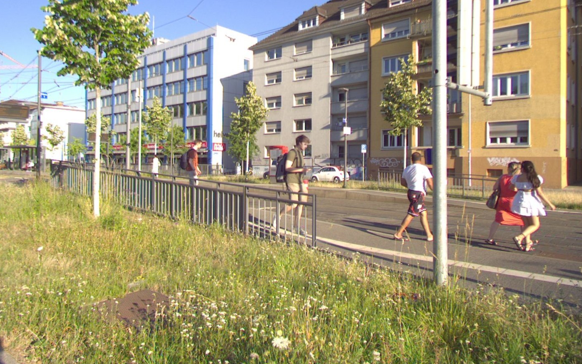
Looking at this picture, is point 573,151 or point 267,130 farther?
point 267,130

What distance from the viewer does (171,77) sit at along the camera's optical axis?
5880cm

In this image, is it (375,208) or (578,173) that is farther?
(578,173)

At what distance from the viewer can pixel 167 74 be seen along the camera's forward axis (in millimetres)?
59598

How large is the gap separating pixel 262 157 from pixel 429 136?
19213 millimetres

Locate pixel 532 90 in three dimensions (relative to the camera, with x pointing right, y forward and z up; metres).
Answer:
(16.55, 29.66, 6.17)

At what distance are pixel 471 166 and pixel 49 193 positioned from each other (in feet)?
96.8

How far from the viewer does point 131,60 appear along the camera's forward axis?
325 inches

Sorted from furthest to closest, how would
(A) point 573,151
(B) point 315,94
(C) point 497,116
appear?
(B) point 315,94 > (A) point 573,151 > (C) point 497,116

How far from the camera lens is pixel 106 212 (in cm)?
776

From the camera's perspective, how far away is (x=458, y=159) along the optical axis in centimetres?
3264

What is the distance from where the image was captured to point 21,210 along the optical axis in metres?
8.58

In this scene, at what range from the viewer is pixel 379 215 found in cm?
1178

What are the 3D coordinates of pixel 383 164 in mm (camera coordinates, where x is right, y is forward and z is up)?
(8493, 39155, 1576)

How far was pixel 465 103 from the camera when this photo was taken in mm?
32280

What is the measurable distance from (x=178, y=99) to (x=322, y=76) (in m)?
24.4

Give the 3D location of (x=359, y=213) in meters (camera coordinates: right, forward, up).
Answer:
(1.92, 12.17, -0.86)

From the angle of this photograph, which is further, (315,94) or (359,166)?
(315,94)

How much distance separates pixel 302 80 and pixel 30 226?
1551 inches

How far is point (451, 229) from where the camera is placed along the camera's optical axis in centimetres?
927

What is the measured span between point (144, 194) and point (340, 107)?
34591 mm

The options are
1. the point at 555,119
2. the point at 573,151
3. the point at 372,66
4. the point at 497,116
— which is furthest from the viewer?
the point at 372,66

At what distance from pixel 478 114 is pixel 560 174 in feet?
21.1
